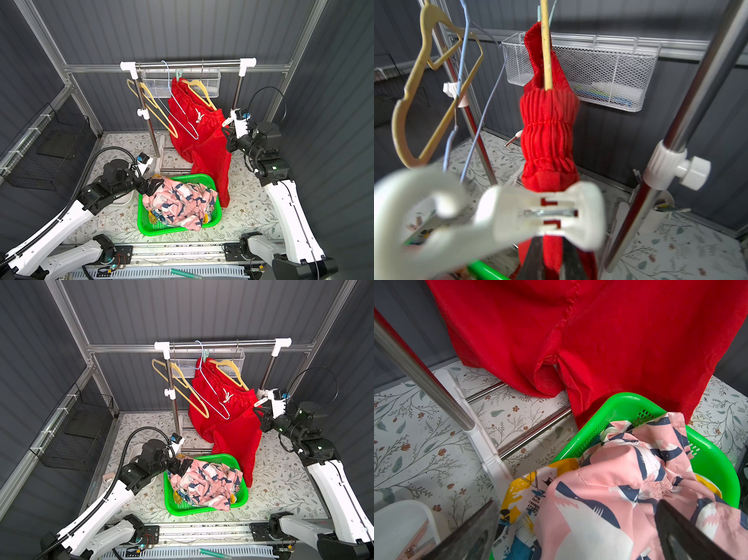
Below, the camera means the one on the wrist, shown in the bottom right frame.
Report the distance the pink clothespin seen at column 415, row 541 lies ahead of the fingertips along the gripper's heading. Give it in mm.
79 mm
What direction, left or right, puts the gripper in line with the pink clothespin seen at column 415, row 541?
left
